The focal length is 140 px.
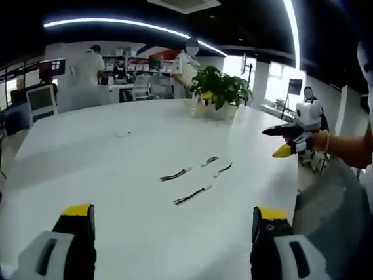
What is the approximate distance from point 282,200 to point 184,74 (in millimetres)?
1561

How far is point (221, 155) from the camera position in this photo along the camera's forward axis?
444 millimetres

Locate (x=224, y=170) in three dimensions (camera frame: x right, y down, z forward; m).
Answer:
(0.106, 0.084, 0.367)

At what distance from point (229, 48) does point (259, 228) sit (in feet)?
21.100

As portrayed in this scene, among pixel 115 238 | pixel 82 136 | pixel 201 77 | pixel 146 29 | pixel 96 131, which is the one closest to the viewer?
pixel 115 238

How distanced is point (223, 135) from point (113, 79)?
4.244 metres

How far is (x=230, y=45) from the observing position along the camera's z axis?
4.517m

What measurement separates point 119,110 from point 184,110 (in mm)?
441

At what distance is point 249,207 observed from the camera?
0.253 metres

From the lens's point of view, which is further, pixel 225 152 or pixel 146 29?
pixel 146 29

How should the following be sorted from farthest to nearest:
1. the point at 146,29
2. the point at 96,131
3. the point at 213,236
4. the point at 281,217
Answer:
the point at 146,29, the point at 96,131, the point at 213,236, the point at 281,217

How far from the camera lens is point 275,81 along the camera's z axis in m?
4.023

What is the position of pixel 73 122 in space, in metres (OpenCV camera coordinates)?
(-0.576, -0.096, 0.535)

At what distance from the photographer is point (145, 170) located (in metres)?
0.320

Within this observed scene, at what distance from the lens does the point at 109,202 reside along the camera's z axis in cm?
21.4

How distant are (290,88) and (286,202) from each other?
3.164 meters

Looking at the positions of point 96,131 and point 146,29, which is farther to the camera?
point 146,29

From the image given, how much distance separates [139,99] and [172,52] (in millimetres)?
3975

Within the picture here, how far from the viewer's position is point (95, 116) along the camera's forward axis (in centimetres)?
64.7

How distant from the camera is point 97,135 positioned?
449 millimetres

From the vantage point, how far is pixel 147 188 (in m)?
0.270

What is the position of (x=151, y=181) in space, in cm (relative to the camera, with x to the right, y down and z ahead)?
(-7.7, 9.2, 29.3)

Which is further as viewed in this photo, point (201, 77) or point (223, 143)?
point (201, 77)
